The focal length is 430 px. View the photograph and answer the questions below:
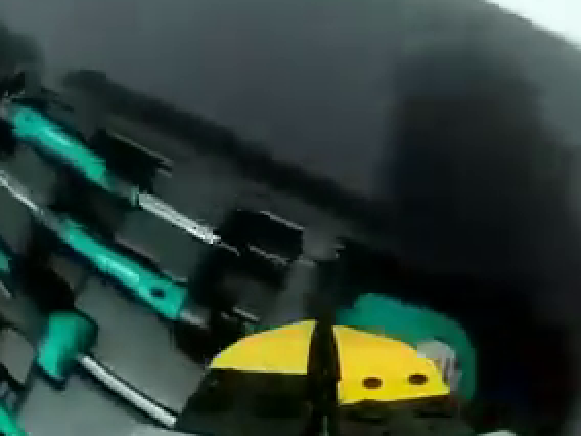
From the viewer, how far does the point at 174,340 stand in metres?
0.157

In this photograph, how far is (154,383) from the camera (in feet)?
0.500

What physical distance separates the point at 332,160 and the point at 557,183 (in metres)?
0.125

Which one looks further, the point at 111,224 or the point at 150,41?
the point at 150,41

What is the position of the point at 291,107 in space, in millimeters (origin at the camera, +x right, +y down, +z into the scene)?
(0, -55, 211)

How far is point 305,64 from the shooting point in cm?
22.2

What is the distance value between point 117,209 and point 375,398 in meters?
0.133

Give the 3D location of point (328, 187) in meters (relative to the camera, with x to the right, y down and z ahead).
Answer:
(0.017, -0.014, 0.196)

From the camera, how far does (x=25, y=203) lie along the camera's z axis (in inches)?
6.77

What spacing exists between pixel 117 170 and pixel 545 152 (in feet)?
0.716

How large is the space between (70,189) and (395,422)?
16.1 centimetres

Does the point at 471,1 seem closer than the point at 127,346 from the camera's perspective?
No

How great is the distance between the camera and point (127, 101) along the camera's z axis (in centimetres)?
20.7

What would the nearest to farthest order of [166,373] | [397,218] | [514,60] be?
1. [166,373]
2. [397,218]
3. [514,60]

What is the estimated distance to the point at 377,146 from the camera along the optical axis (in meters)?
0.206

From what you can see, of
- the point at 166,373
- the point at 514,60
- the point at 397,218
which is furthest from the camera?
the point at 514,60

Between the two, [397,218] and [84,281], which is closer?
[84,281]

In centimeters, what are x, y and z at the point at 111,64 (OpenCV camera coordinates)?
(-10.2, -8.0, 21.5)

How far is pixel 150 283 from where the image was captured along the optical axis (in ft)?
0.527

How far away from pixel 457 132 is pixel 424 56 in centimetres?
5.2

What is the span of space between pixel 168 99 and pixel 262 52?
2.31 inches

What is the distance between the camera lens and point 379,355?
0.094 meters

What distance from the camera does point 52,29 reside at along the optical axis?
22.5 centimetres
